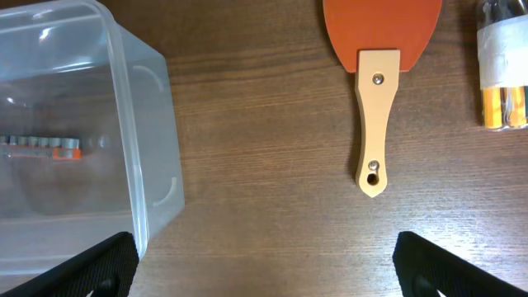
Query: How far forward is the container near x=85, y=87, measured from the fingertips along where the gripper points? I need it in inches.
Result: 8.5 inches
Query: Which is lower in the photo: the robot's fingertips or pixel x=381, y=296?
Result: pixel x=381, y=296
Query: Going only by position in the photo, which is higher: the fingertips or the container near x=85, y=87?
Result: the container near x=85, y=87
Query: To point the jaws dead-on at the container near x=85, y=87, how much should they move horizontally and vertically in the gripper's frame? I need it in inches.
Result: left: 7.6 inches and up: 0.5 inches
